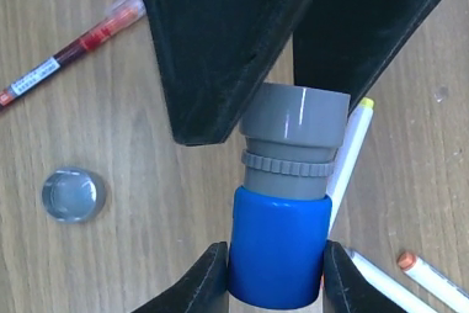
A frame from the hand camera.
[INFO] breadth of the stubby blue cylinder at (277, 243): 25 mm
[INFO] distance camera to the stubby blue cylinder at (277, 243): 125 mm
